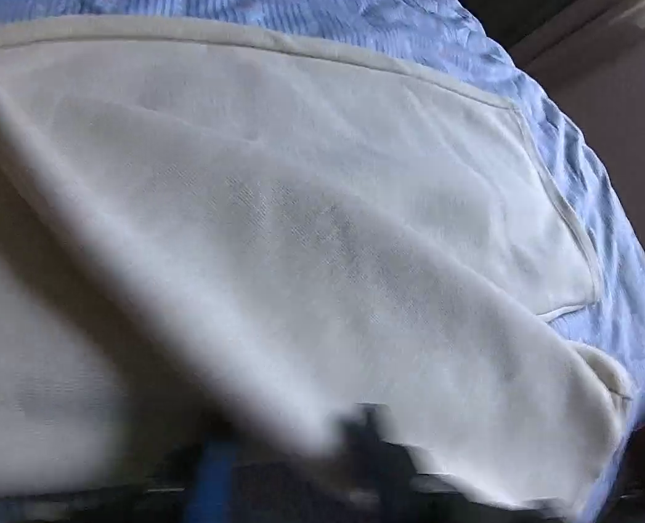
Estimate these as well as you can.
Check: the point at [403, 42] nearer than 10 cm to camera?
no
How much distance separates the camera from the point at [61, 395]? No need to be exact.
9 cm
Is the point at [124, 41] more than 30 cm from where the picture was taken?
no
